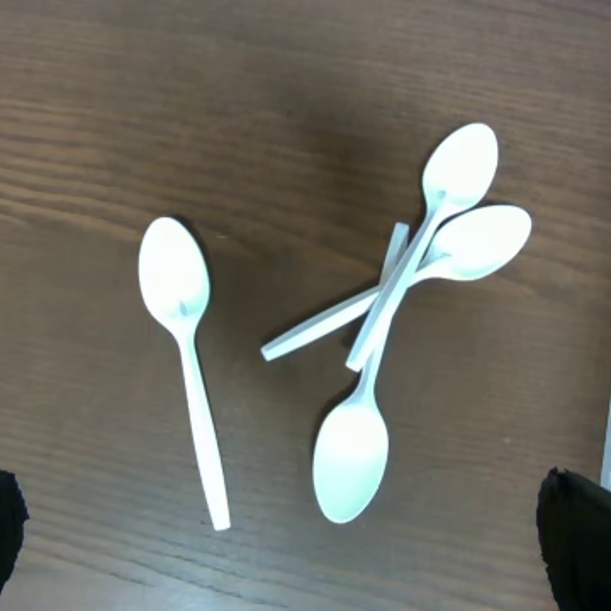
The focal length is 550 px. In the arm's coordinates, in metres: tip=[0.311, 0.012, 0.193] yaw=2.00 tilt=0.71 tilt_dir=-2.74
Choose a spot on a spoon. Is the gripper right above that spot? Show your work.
Spoon: at (173, 277)
Going straight down, the gripper lands at: (261, 468)
Error right in the image: about -0.050 m
Error up in the image: about 0.101 m
Image right, in the arm's axes = (cos(yaw), sin(yaw)) = (cos(2.00), sin(2.00)) = (-0.416, 0.909)
Image up, in the arm's axes = (-sin(yaw), cos(yaw)) = (-0.909, -0.416)
Move = error right * image right + error up * image up = -0.050 * (-0.416, 0.909) + 0.101 * (-0.909, -0.416) = (-0.071, -0.087) m
Target = tip + move = (0.311, 0.012) + (-0.071, -0.087) = (0.240, -0.075) m
Length of the move = sqrt((-0.071)^2 + (-0.087)^2) = 0.112 m
Lined up (within 0.02 m)? 0.112 >= 0.02, so no
